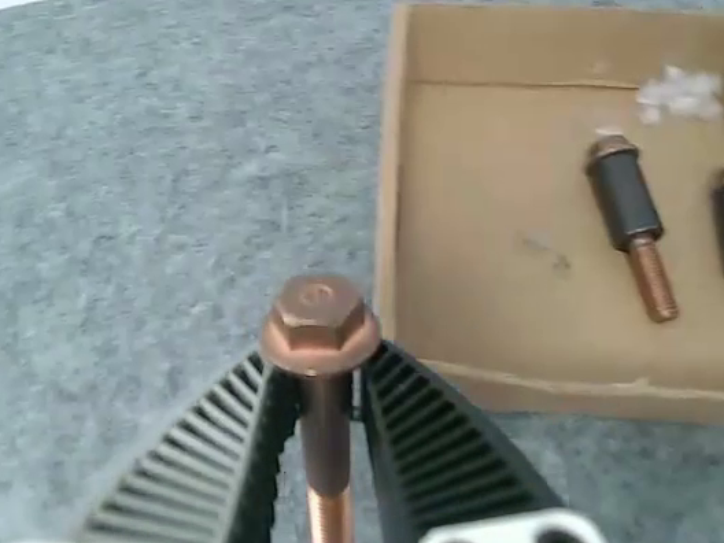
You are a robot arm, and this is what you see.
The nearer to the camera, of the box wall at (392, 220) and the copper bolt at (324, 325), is the copper bolt.
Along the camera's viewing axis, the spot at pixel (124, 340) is 22.9 centimetres out.
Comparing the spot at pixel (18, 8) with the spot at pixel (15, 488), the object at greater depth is the spot at pixel (18, 8).
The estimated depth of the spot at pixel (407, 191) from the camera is 25.0 centimetres.
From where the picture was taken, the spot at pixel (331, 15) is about 31.2 centimetres away.
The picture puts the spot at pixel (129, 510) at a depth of 8.4 centimetres.
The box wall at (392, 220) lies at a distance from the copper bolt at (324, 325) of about 9.6 centimetres.
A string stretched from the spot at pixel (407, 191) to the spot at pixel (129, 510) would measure 18.5 centimetres.
